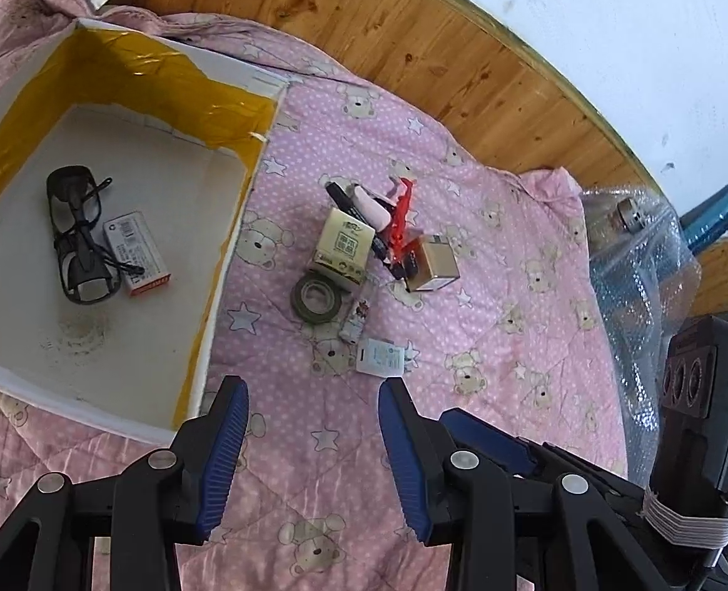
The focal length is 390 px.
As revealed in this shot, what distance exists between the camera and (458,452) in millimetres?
83

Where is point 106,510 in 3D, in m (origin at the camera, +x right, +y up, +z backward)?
(-0.053, -0.047, -0.059)

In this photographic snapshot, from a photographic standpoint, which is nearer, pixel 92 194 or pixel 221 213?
pixel 92 194

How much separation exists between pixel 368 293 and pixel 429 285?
7.4 centimetres

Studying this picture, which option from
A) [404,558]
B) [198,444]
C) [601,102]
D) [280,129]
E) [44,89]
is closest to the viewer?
[198,444]

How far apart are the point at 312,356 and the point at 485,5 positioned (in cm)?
48.7

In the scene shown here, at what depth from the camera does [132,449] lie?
231 mm

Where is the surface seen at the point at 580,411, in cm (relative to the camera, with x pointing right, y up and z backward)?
(35.5, -18.5, -53.0)

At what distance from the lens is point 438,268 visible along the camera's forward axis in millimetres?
408

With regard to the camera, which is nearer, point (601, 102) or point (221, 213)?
point (221, 213)

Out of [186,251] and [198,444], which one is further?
[186,251]

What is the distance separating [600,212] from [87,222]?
81.7 centimetres

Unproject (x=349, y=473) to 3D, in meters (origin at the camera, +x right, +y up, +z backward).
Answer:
(-0.009, -0.157, -0.313)

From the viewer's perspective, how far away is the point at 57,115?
0.259 m

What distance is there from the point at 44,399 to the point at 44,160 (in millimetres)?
267

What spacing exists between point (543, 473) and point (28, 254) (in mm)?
396

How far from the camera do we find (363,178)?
1.521 feet

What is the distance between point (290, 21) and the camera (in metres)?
0.408

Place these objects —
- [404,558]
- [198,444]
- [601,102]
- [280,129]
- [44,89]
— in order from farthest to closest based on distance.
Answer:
[601,102] → [280,129] → [404,558] → [44,89] → [198,444]

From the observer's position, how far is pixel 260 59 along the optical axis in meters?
0.425

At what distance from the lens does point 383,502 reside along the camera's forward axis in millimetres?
318

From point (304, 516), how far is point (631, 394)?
0.728 meters

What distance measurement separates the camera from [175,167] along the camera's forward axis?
33.4cm
